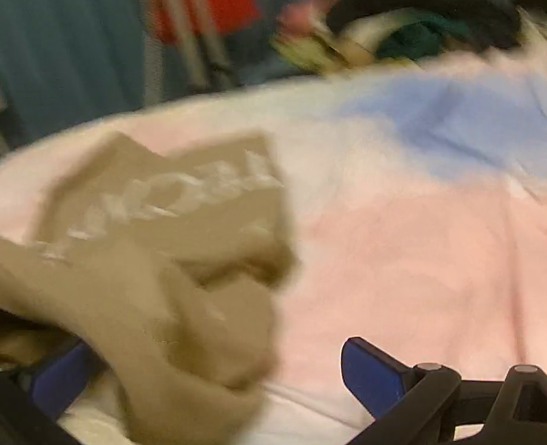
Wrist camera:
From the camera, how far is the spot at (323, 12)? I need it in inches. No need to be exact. 46 in
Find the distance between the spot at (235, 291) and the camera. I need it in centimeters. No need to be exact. 29 cm
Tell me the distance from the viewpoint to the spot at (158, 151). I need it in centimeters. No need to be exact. 55 cm
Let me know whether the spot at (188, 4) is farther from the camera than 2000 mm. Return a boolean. false
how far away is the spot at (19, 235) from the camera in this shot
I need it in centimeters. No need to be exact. 46 cm
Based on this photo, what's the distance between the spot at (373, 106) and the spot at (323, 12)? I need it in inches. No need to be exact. 32 in
